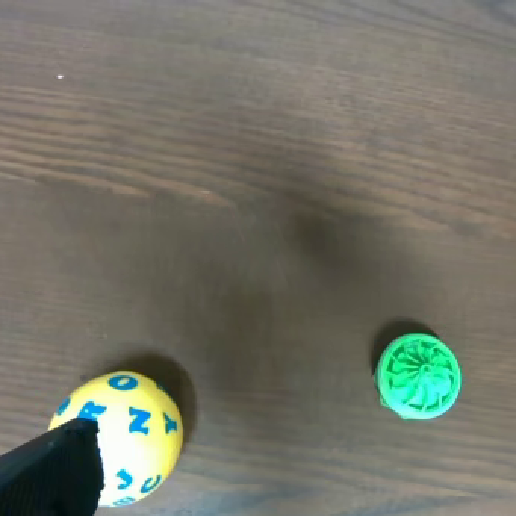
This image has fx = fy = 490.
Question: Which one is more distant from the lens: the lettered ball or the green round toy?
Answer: green round toy

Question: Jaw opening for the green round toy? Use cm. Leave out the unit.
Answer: 5.3

